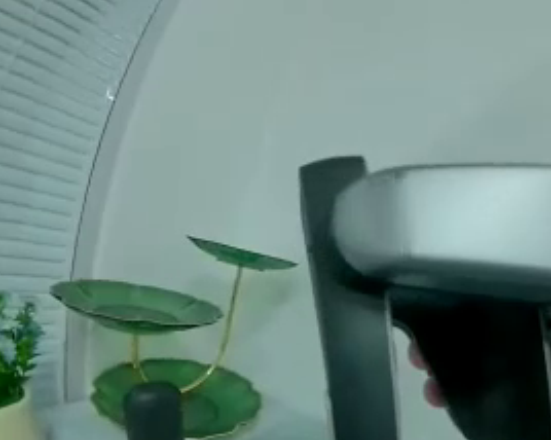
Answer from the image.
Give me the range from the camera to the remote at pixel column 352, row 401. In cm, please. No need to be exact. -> 8 cm
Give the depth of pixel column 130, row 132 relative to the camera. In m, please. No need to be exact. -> 0.48 m
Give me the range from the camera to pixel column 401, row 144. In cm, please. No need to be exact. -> 51 cm
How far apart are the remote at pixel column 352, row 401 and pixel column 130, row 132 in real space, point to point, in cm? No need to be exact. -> 51 cm
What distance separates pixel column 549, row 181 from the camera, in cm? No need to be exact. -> 5 cm
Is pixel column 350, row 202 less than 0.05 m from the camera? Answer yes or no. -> No
